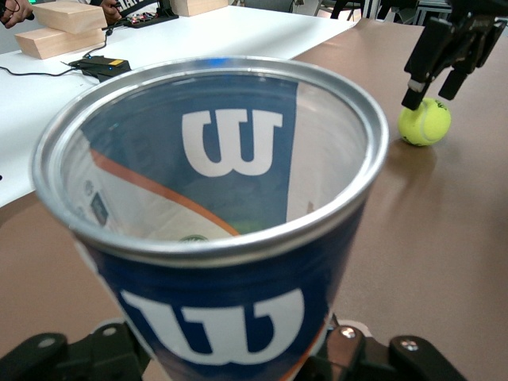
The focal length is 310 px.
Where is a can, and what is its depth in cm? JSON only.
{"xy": [207, 180], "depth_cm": 14.3}
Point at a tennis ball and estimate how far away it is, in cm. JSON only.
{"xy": [424, 126], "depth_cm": 41.7}
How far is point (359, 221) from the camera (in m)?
0.083
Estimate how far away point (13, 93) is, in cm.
63.4
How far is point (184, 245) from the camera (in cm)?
6.1
